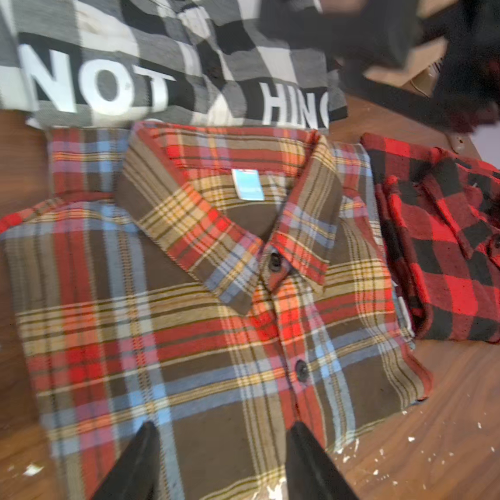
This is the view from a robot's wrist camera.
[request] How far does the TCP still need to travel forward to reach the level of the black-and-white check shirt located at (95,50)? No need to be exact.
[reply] Something like 7 in.
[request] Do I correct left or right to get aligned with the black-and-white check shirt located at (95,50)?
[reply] I'm going with left.
